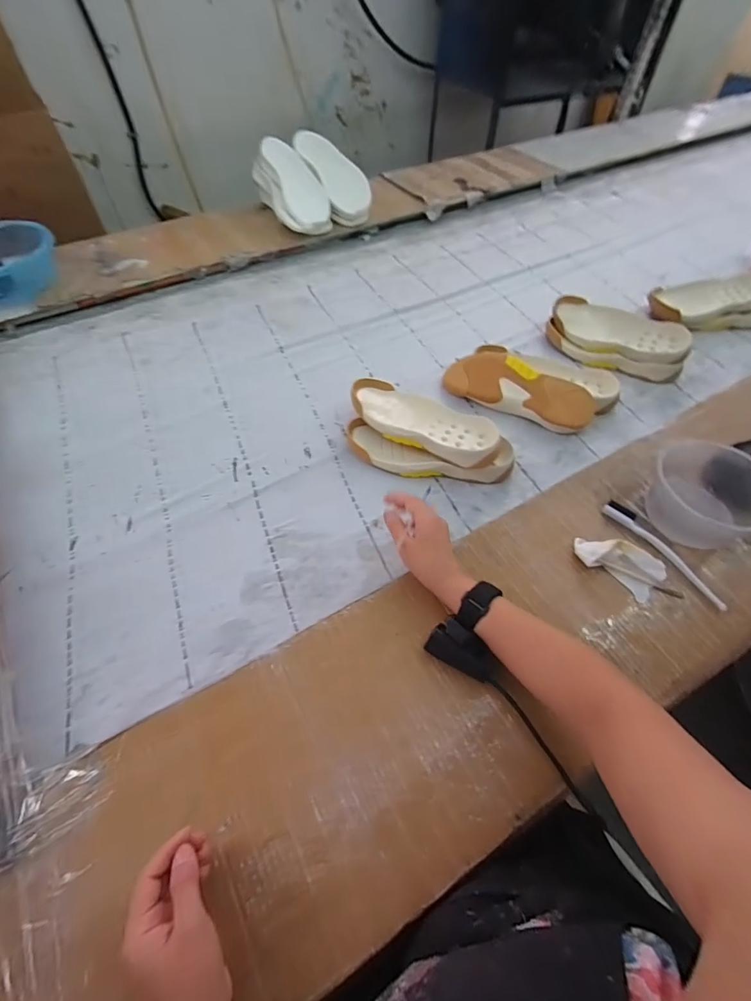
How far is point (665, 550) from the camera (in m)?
0.543
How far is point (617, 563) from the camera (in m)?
0.510
